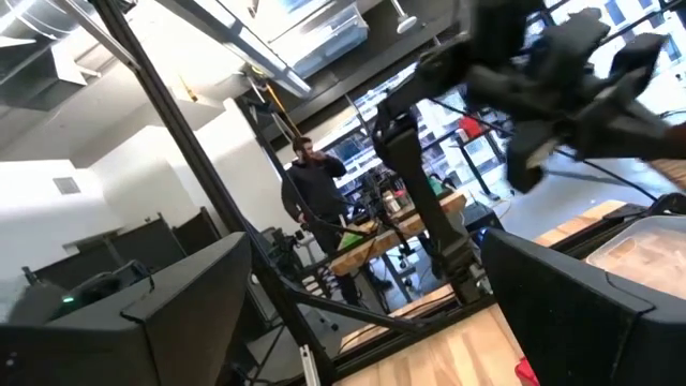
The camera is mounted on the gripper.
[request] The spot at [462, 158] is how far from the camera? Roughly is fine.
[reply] 395 centimeters
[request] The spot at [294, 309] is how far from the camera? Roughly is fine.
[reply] 76 centimeters
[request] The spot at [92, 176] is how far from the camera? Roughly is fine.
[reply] 380 centimeters
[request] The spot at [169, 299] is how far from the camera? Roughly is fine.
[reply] 7 centimeters
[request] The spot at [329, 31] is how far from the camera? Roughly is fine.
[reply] 400 centimeters
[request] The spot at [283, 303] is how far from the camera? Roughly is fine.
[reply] 76 centimeters
